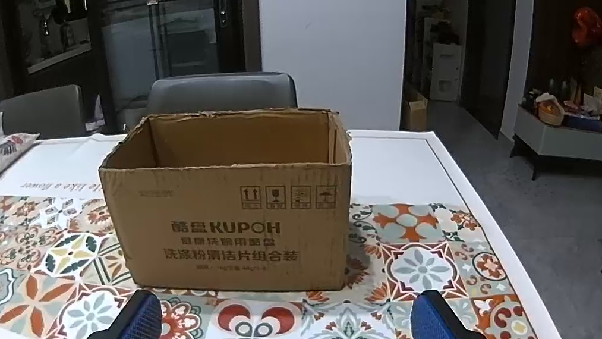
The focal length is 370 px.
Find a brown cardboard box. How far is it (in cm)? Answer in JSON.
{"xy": [236, 201], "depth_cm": 31.8}
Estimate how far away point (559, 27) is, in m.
1.79
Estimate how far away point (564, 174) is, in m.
2.06
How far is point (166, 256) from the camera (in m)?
0.35
